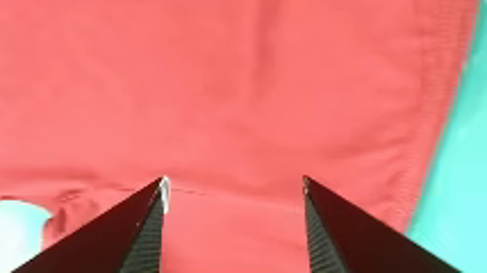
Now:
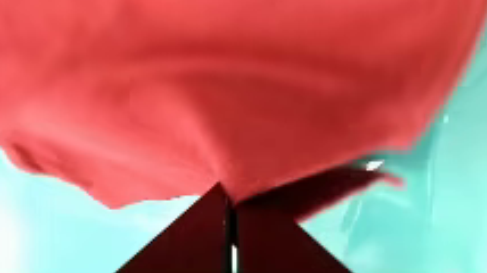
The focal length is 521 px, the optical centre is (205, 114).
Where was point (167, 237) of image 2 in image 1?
on the gripper
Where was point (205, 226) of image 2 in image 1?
on the gripper
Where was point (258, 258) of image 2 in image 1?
on the gripper
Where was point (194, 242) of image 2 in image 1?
on the gripper
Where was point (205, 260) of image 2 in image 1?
on the gripper
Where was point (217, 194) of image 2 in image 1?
on the gripper
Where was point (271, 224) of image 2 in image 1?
on the gripper
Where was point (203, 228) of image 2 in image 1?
on the gripper
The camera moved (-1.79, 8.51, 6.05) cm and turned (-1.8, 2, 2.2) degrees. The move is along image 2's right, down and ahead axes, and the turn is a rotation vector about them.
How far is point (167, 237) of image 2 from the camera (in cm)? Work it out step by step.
Match in image 1: it moves with the camera, so can't triangulate
Depth by eye ~ 12.0 cm
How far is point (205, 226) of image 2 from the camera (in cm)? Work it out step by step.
Match in image 1: it moves with the camera, so can't triangulate
Depth by eye ~ 12.7 cm
